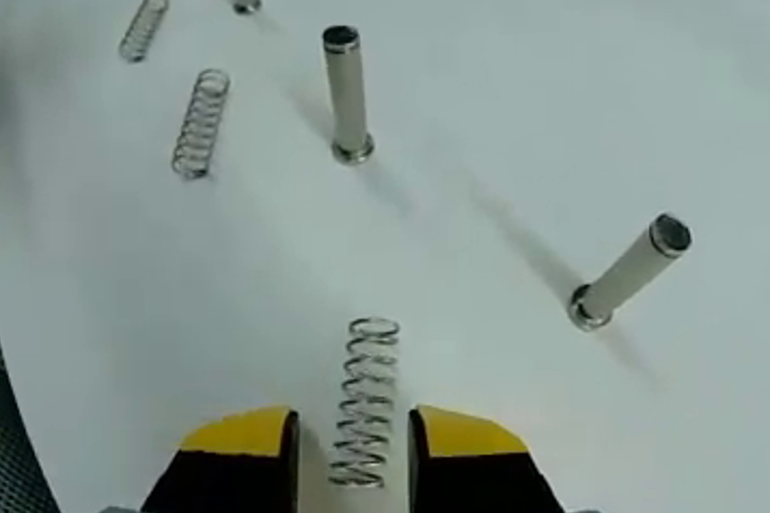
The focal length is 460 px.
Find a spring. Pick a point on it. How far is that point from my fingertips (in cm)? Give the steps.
Where the fingertips would meet: pixel (351, 424), depth ≈ 12.5 cm
Spring: pixel (369, 371), depth ≈ 13.7 cm
Ahead = object depth - fingertip depth = 13.7 - 12.5 = 1.2 cm
Right of the fingertips ≈ 0.6 cm
Down from the fingertips ≈ -1.3 cm
Total distance = √(ahead² + right² + down²) = √(1.2² + 0.6² + (-1.3)²) = 1.9 cm
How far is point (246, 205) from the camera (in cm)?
17.2
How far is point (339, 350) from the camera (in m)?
0.141
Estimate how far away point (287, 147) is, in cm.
18.5
